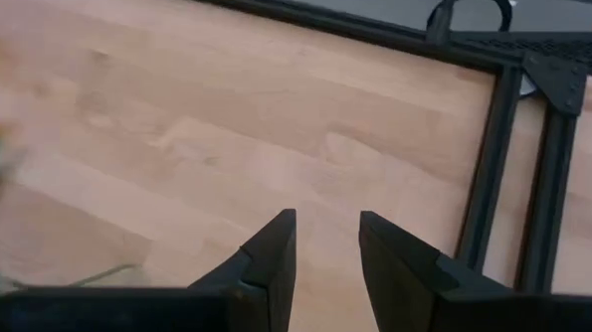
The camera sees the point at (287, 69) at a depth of 386 millimetres.
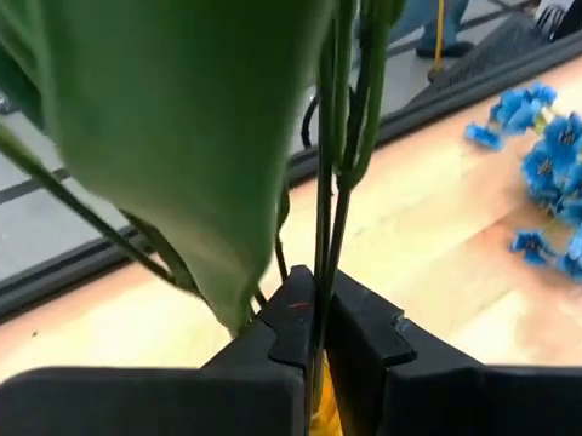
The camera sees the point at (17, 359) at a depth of 243 millimetres.
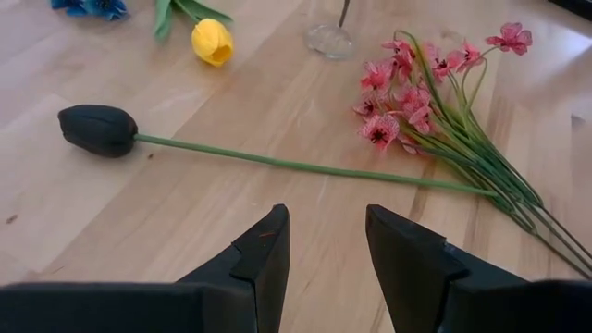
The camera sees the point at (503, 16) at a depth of 415 millimetres.
